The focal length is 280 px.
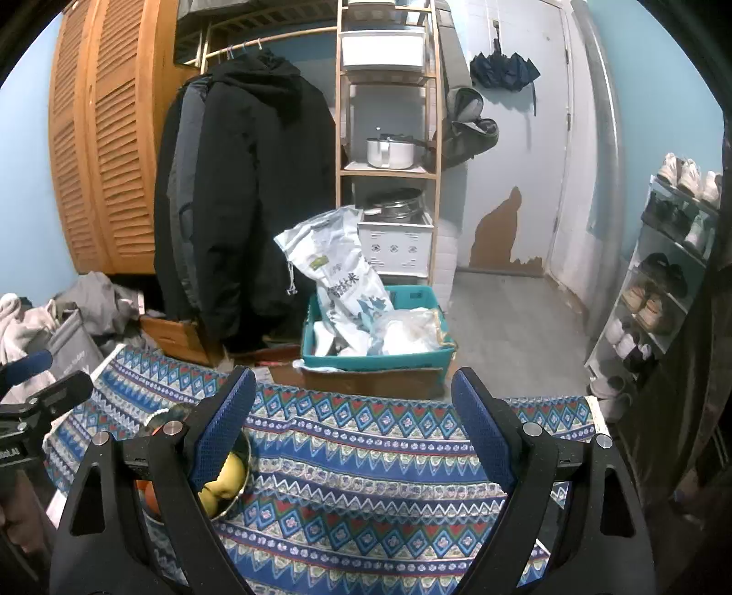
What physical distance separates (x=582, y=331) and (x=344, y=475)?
147.8 centimetres

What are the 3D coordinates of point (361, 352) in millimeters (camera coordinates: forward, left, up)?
(656, -18, -131)

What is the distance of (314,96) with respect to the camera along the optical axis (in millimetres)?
772

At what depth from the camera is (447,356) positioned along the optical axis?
615 millimetres

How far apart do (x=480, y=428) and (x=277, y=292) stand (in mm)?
704

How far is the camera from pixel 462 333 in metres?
1.205

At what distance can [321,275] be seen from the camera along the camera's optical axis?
2.046 feet

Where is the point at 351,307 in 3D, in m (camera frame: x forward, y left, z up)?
(0.657, 0.007, -0.027)

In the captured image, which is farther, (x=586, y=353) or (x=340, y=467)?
(x=586, y=353)

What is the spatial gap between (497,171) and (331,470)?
1.622 meters

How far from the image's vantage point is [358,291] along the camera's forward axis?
723mm

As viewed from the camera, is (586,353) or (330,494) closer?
(330,494)

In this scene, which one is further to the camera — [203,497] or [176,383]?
[176,383]

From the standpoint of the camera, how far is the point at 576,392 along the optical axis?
2.772 feet

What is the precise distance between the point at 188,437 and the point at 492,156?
170.0cm

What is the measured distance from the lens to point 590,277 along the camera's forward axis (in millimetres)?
1213

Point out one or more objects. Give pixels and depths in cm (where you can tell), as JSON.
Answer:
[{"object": "teal crate", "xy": [379, 352], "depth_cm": 64.3}, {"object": "shoe rack", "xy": [664, 274]}, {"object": "yellow fruit", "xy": [231, 471], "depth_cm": 31.1}]

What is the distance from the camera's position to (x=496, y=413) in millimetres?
78
